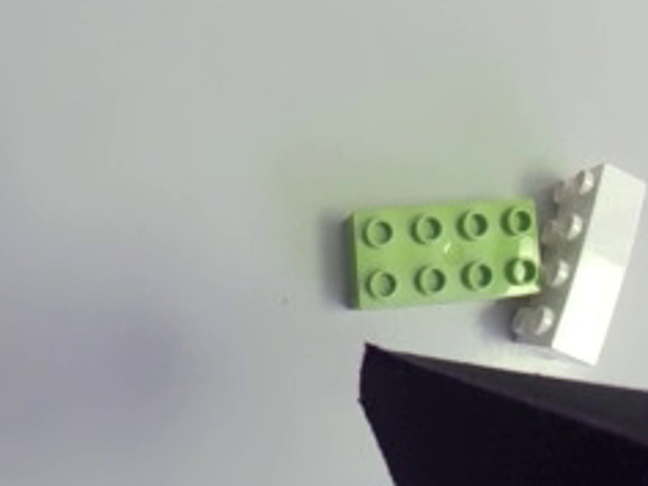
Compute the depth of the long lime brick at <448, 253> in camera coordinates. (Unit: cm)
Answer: 19.5 cm
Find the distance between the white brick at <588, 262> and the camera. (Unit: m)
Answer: 0.188 m
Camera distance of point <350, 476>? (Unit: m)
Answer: 0.205 m
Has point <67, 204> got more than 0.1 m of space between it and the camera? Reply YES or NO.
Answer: YES
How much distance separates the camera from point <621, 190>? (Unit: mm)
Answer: 192 mm
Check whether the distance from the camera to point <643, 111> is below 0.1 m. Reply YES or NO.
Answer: NO
